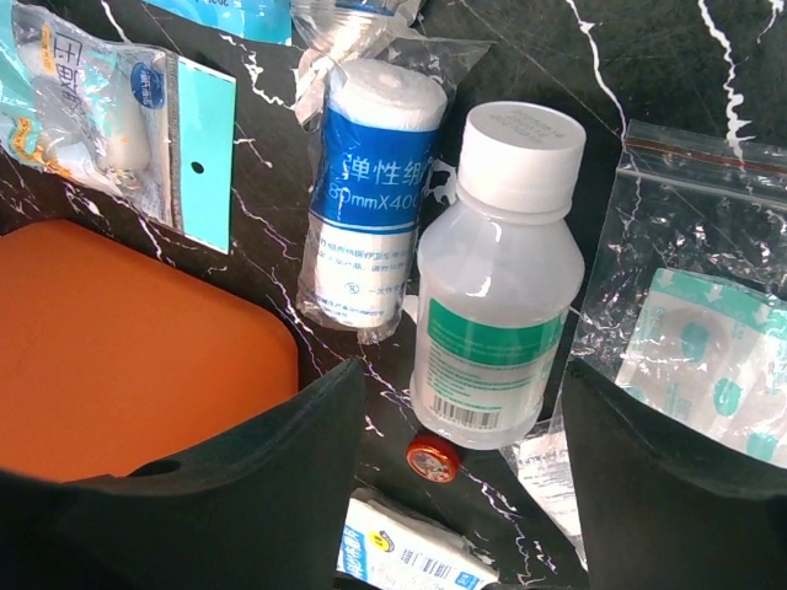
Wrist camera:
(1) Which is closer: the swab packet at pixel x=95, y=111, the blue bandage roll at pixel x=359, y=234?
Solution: the blue bandage roll
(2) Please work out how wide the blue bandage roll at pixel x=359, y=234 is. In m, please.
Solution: 0.030 meters
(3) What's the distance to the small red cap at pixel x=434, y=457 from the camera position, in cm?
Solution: 24.5 centimeters
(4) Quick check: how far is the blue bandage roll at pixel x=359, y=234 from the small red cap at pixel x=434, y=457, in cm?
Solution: 13.1 centimeters
